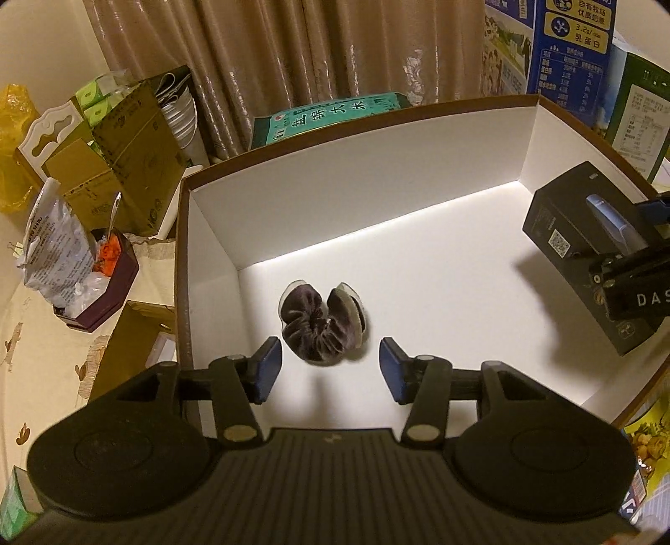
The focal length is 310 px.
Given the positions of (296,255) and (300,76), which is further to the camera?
(300,76)

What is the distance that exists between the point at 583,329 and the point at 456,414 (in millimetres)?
139

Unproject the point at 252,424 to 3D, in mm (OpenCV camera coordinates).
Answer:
(-18, 36, 64)

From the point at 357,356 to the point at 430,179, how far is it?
0.170m

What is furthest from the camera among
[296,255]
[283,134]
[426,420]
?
[283,134]

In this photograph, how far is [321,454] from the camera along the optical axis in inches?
2.16

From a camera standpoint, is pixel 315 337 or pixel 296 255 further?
pixel 296 255

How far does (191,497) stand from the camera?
3.9cm

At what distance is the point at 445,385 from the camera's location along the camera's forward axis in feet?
0.264

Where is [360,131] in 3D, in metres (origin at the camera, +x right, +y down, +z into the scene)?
(0.021, -0.100, 0.215)

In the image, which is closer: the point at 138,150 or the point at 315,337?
the point at 315,337

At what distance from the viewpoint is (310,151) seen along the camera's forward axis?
0.705 ft

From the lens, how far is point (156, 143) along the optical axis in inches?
33.81

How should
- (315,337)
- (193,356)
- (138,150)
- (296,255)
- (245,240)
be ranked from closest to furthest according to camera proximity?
1. (193,356)
2. (315,337)
3. (245,240)
4. (296,255)
5. (138,150)

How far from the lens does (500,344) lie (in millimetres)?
210

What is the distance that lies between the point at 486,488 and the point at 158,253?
2.738ft

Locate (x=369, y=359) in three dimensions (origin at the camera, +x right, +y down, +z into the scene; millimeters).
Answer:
(28, 68, 222)

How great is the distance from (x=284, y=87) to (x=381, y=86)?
393 millimetres

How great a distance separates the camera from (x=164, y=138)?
90.7cm

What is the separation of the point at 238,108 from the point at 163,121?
402 millimetres

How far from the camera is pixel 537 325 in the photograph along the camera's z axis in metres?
0.211

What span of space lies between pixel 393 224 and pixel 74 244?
82.7 cm

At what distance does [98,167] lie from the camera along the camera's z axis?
24.49 inches
